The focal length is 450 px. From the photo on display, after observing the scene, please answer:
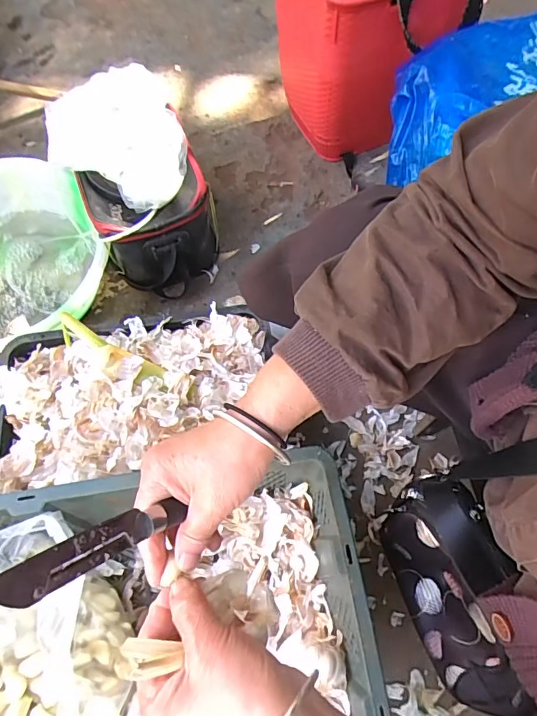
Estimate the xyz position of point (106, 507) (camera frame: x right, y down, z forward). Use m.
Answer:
(-0.186, 0.171, 0.520)

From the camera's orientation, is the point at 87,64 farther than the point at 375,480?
Yes

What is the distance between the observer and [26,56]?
3.857ft

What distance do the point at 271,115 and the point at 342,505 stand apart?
958 millimetres

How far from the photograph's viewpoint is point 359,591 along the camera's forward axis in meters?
0.431

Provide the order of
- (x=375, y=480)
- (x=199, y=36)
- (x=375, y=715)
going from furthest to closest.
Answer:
(x=199, y=36) → (x=375, y=480) → (x=375, y=715)

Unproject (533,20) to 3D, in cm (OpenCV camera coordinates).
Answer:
(40.7, -51.7, 69.5)

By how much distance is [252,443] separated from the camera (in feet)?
0.939

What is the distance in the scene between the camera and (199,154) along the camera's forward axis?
3.363 feet

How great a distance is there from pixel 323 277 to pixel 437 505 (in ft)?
0.715

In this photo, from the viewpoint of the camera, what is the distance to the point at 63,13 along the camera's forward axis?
1.248 metres

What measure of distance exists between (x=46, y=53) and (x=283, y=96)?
643 millimetres

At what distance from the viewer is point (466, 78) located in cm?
63.5

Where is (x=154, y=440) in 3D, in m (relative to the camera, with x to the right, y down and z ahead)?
(-0.145, 0.104, 0.575)

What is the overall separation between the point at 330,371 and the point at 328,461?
21.1 centimetres

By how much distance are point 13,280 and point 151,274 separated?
0.264m

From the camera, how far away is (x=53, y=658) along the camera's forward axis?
451 millimetres

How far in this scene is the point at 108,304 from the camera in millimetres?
876

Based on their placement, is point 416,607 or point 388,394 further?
point 416,607

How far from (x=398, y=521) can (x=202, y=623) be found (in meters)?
0.298

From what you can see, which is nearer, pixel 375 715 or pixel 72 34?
pixel 375 715

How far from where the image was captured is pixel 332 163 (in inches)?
39.51

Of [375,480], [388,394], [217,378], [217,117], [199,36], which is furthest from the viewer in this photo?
[199,36]
